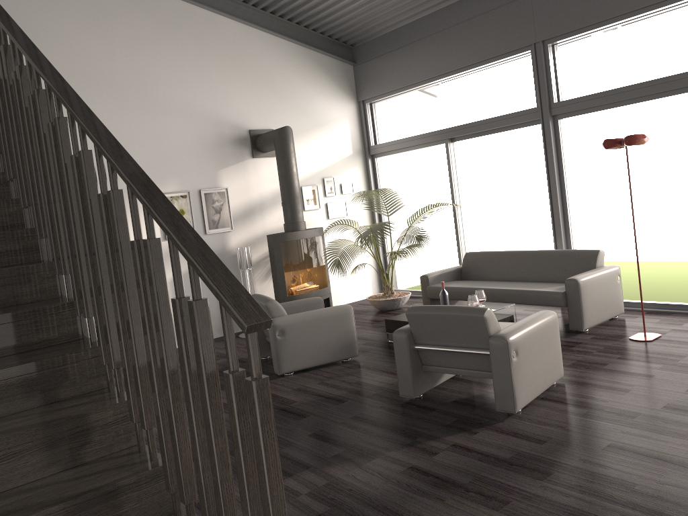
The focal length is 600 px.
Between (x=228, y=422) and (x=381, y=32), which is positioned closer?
(x=228, y=422)

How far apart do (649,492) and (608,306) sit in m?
3.43

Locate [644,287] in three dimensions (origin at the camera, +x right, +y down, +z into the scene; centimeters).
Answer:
(380, 66, 752)

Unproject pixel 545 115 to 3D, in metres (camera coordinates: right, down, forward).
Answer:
(2.32, -1.38, 6.88)

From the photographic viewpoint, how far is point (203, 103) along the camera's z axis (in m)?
7.72

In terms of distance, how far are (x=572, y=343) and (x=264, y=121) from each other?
499 centimetres

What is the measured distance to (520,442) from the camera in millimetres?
3488

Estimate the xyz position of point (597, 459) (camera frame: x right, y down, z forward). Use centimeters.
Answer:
(135, 119, 316)

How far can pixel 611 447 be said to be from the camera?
129 inches

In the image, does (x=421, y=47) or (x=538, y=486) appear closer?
(x=538, y=486)

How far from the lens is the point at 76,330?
2.65 metres

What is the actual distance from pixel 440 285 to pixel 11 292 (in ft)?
16.7

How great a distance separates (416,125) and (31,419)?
8.71 meters

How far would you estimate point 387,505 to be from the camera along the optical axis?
2.96m

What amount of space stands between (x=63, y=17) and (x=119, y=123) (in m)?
1.29

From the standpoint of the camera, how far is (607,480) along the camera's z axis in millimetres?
2935

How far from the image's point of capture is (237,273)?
7936 millimetres

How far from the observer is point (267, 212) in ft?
27.1

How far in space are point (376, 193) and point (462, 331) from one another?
436cm

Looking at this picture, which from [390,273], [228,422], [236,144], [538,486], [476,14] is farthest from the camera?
[390,273]

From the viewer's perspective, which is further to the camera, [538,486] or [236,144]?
[236,144]

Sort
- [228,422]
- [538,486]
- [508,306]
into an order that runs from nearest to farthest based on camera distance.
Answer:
[538,486], [228,422], [508,306]

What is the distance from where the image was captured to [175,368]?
6.04ft
